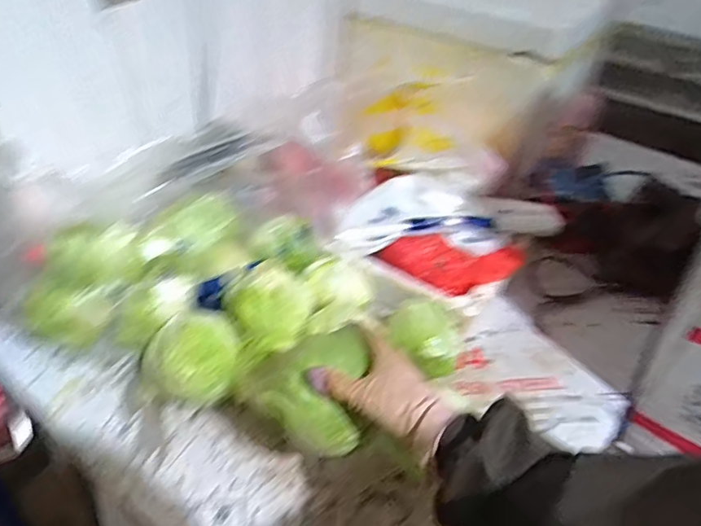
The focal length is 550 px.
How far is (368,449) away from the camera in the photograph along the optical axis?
0.656m

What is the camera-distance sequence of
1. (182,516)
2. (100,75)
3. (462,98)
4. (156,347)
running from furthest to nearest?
(462,98)
(100,75)
(156,347)
(182,516)

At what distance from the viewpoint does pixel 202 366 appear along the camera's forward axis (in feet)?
1.975

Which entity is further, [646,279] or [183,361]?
[646,279]

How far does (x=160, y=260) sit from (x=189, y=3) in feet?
1.458

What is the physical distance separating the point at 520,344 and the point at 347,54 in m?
0.675

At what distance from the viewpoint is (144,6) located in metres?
0.806

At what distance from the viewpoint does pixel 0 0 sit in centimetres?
65.8

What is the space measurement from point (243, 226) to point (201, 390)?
0.908ft

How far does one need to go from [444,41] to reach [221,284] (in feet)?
1.668

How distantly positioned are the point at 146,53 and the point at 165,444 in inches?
22.84

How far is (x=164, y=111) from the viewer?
2.890 ft

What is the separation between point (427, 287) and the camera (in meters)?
0.807

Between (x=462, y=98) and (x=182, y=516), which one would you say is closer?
(x=182, y=516)

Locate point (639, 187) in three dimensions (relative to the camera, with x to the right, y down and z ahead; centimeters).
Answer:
(44.6, -11.7, 88.5)

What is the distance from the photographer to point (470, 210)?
0.896 meters

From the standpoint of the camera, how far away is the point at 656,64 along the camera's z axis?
0.921 metres

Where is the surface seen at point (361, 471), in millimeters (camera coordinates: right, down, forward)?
(12, 240, 632)

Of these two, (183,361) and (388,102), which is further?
(388,102)

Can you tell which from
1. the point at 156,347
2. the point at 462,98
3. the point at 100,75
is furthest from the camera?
the point at 462,98

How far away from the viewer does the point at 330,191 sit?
0.822m

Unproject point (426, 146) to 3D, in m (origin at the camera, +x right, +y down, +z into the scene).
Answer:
(0.118, -0.183, 0.874)

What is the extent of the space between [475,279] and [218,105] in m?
0.531
